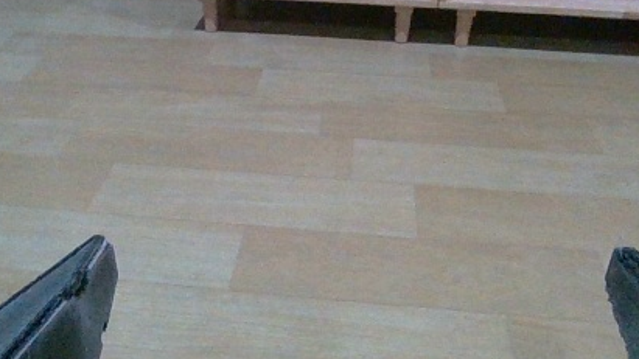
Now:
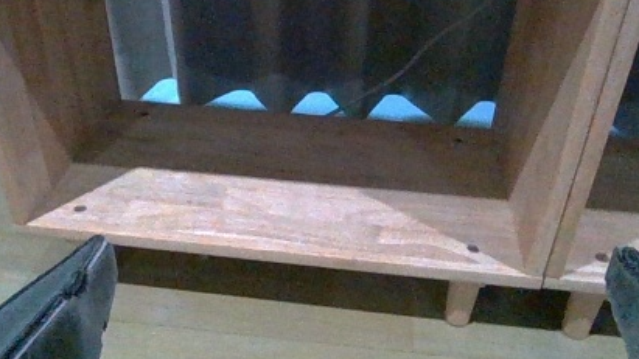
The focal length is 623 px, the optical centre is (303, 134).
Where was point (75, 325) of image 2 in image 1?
on the gripper
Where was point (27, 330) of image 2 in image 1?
on the gripper
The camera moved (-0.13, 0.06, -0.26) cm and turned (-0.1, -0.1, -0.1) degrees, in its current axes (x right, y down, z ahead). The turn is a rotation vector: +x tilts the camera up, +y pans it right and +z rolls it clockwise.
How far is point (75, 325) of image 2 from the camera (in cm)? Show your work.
Same point in image 1: it moves with the camera, so can't triangulate
Depth by eye ≈ 8.6 cm
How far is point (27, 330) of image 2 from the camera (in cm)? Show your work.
Same point in image 1: it moves with the camera, so can't triangulate
Depth by eye ≈ 7.6 cm
